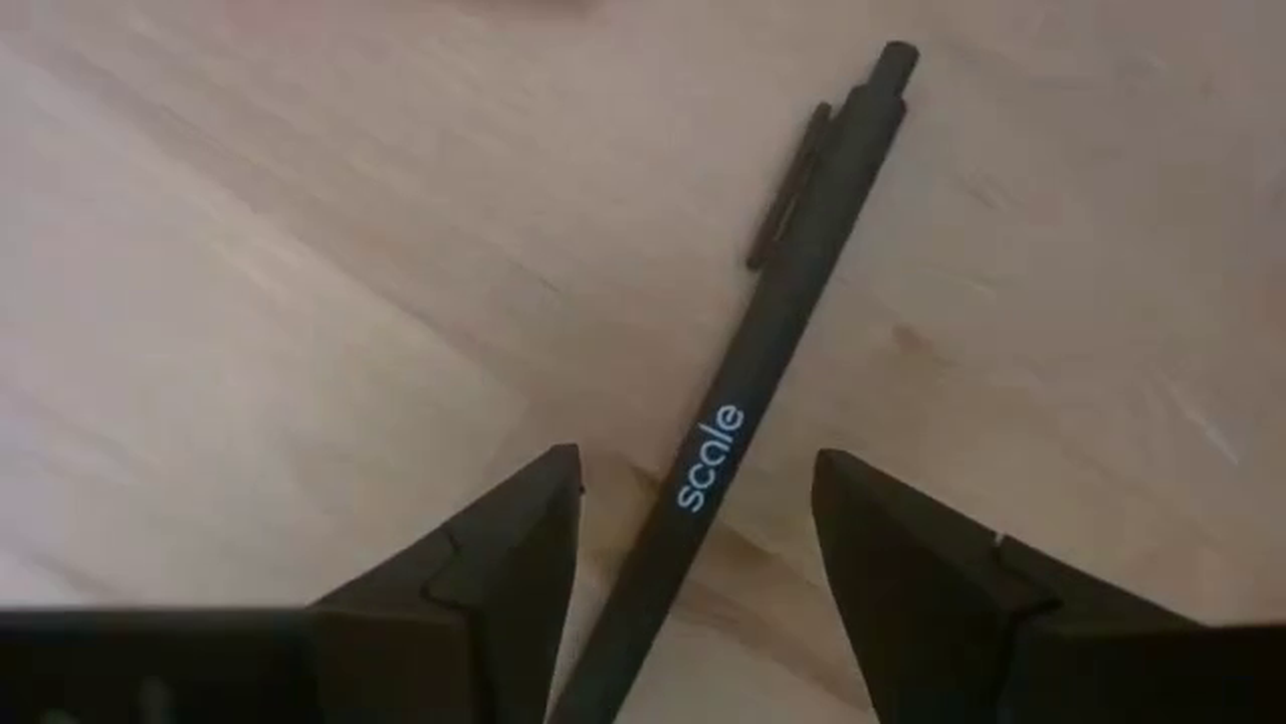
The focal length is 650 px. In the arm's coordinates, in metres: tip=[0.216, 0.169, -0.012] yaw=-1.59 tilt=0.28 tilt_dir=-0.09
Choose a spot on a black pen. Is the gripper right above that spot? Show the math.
Black pen: pixel (774, 324)
Going straight down, the gripper lands at: (702, 472)
Error right in the image: about 0.013 m
Error up in the image: about 0.025 m
Image right, in the arm's axes = (cos(yaw), sin(yaw)) = (cos(-1.59), sin(-1.59)) = (-0.019, -1.000)
Image up, in the arm's axes = (-sin(yaw), cos(yaw)) = (1.000, -0.019)
Move = error right * image right + error up * image up = 0.013 * (-0.019, -1.000) + 0.025 * (1.000, -0.019) = (0.025, -0.013) m
New position = tip + move = (0.216, 0.169) + (0.025, -0.013) = (0.241, 0.156) m
Distance to move = sqrt(0.025^2 + (-0.013)^2) = 0.028 m
Lined up (within 0.02 m)? 0.028 >= 0.02, so no
